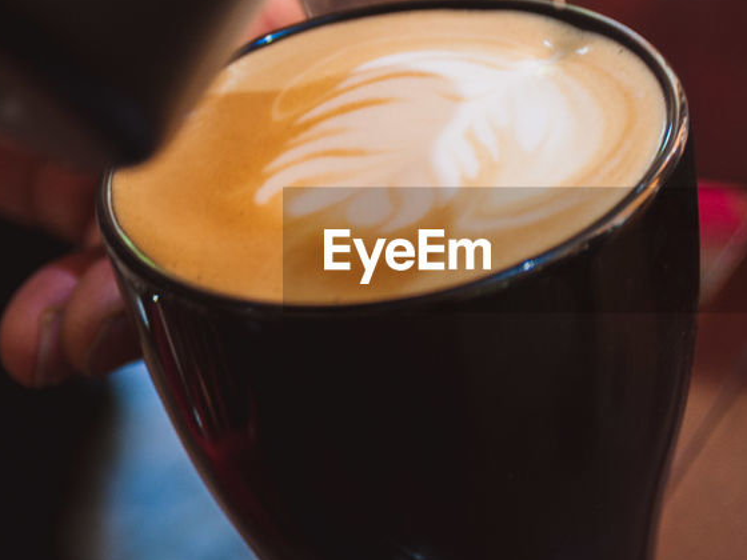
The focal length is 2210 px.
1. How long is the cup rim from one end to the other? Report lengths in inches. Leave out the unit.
3.3
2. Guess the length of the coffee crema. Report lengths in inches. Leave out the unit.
3.4
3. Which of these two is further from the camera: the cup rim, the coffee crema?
coffee crema
